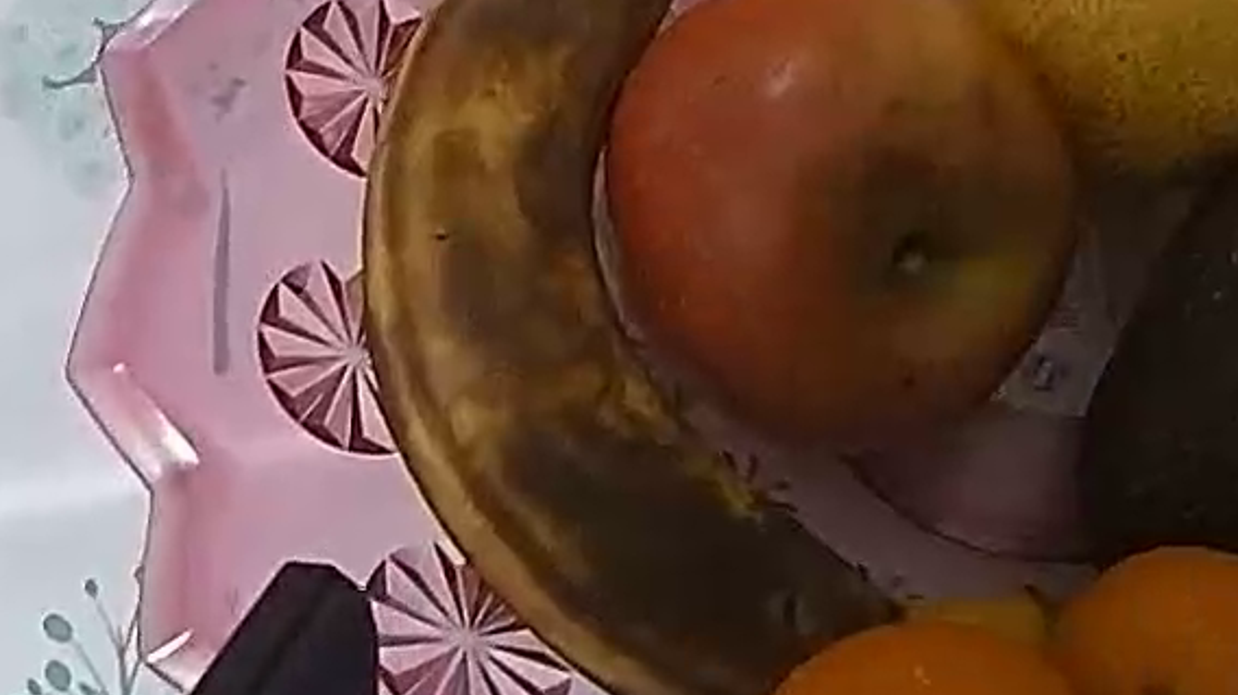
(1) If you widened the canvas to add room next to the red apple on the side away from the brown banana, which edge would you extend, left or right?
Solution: Right.
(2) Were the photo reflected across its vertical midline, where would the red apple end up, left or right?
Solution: Left.
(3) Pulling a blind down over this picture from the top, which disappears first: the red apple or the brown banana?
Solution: The red apple.
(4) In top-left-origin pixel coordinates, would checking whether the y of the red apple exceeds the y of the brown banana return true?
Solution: No.
